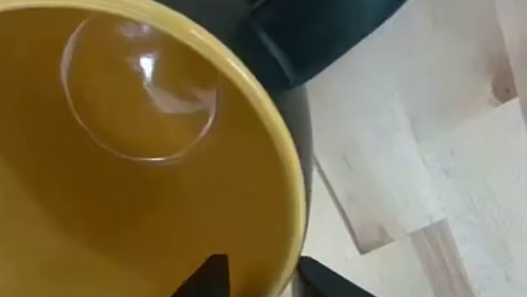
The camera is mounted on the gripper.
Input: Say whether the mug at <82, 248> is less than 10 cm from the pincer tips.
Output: Yes.
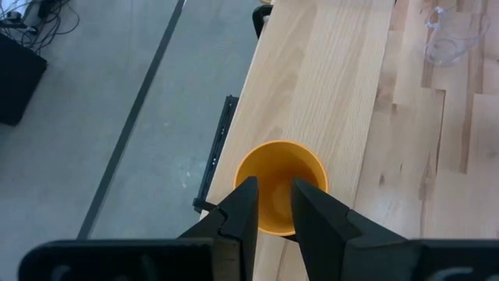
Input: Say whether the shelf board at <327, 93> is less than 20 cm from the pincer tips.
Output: No.
